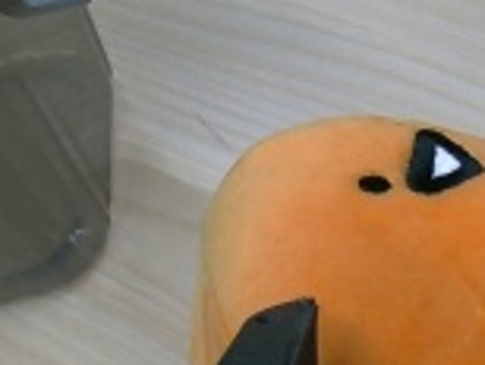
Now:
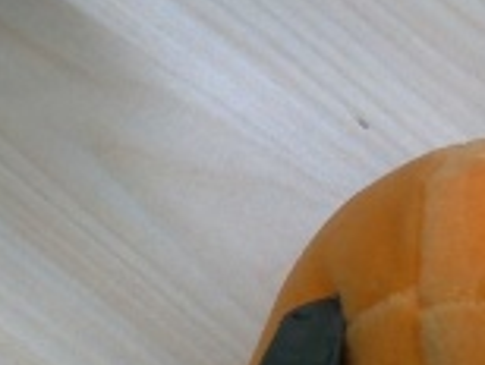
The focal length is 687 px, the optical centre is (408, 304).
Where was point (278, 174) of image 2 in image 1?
hidden
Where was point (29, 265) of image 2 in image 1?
out of view
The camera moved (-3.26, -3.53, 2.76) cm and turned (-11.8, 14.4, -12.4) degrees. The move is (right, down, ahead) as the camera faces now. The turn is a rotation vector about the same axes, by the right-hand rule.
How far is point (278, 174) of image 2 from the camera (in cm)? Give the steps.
Match in image 1: hidden, so can't triangulate
Depth ~ 19.8 cm
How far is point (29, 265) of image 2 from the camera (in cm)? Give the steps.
Match in image 1: out of view, so can't triangulate
Depth ~ 17.3 cm
